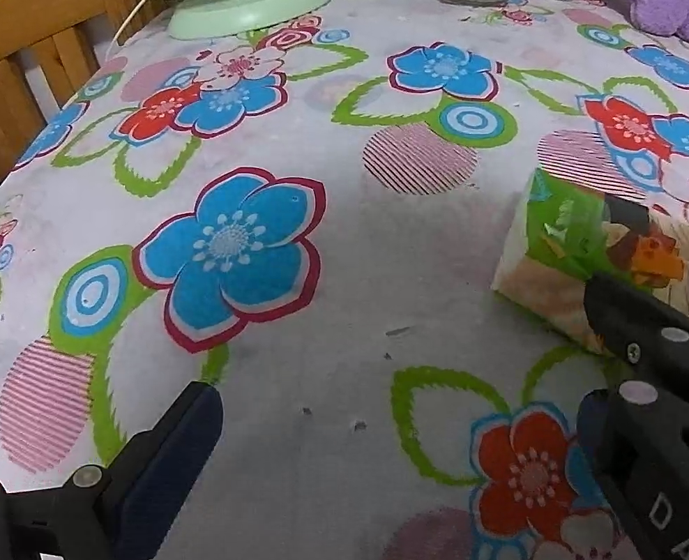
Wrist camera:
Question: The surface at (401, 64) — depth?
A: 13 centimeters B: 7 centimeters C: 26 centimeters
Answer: C: 26 centimeters

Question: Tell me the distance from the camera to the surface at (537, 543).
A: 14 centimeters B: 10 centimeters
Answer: B: 10 centimeters

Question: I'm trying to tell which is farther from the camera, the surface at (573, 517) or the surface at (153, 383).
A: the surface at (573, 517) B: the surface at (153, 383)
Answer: B: the surface at (153, 383)

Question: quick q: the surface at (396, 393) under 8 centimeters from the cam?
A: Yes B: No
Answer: B: No

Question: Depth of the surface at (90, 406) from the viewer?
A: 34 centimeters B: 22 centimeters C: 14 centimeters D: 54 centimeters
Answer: C: 14 centimeters

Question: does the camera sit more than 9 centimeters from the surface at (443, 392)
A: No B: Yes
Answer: B: Yes

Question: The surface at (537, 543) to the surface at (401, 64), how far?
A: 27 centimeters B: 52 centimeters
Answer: A: 27 centimeters

